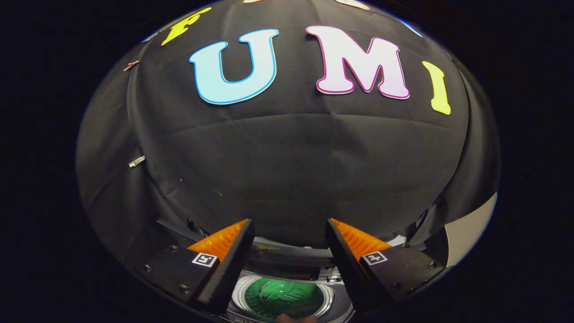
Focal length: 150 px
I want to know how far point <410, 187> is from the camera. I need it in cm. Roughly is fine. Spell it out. Fifty-three centimetres.
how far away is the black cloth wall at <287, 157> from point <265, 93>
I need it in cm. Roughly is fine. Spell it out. Twenty-five centimetres.
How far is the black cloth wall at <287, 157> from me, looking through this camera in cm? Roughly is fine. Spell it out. Forty-nine centimetres.
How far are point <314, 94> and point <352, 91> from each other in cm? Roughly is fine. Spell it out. Twelve centimetres.
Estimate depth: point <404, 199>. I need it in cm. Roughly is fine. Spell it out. Fifty-seven centimetres.
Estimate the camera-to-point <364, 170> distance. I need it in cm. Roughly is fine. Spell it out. Fifty centimetres.
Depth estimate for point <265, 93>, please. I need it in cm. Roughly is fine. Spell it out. Thirty-seven centimetres.
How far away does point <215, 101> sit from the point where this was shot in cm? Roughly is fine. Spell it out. Thirty-eight centimetres.
